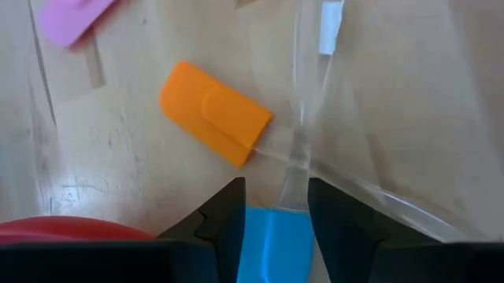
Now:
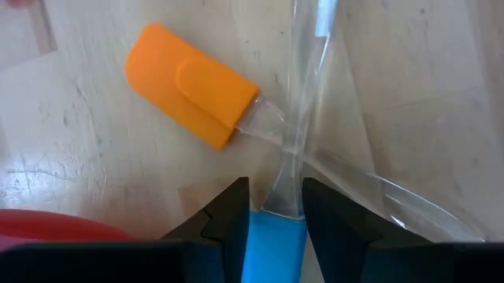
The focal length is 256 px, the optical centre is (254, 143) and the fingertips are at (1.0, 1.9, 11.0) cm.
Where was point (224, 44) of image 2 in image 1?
[243, 78]
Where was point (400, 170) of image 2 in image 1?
[402, 183]
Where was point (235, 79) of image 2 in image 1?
[253, 107]
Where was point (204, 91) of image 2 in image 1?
[226, 118]
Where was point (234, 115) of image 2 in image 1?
[251, 137]
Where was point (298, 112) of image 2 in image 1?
[304, 131]
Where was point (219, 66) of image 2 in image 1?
[239, 97]
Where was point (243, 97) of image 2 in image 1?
[259, 121]
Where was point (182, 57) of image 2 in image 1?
[207, 89]
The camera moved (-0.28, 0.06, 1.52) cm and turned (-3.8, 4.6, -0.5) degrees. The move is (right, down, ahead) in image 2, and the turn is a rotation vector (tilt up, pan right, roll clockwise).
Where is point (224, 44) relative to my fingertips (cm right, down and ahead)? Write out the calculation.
Match in image 1: (243, 78)
Lens distortion: small
With the camera's turn undone = (243, 78) rotated by (3.8, -4.6, 0.5) degrees = (223, 59)
Disparity in y = 59 - 44 = 15 px
Pixels from centre = 59 - 143 = -84 px
Depth = (focal length × move down - pixels from centre × move ahead) / disparity = (256 × 0.06 - (-84) × 1.52) / 15 = (15.36 - (-127.68)) / 15 = 143.04 / 15 = 9.5 cm
Right of the camera = (x - centre x) × depth / focal length = (224 - 254) × 9.5 / 256 = -1.1 cm
Down from the camera = (y - centre y) × depth / focal length = (44 - 143) × 9.5 / 256 = -3.7 cm
Offset = (right, down, depth) - fingertips = (-1.1, -3.7, 9.5) - (1.0, 1.9, 11.0) = (-2.1, -5.6, -1.5) cm
Between the fingers? no
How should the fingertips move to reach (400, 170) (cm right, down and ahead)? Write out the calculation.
Match in image 1: (402, 183)
Lens distortion: small
With the camera's turn undone = (402, 183) rotated by (3.8, -4.6, 0.5) degrees = (374, 166)
Disparity in x = 374 - 400 = -26 px
Pixels from centre = 374 - 254 = 120 px
Depth = (focal length × move right - pixels from centre × move ahead) / disparity = (256 × (-0.28) - 120 × 1.52) / (-26) = (-71.68 - 182.4) / (-26) = -254.08 / (-26) = 9.8 cm
Right of the camera = (x - centre x) × depth / focal length = (400 - 254) × 9.8 / 256 = 5.6 cm
Down from the camera = (y - centre y) × depth / focal length = (170 - 143) × 9.8 / 256 = 1.0 cm
Offset = (right, down, depth) - fingertips = (5.6, 1.0, 9.8) - (1.0, 1.9, 11.0) = (4.6, -0.9, -1.2) cm
Between the fingers? maybe
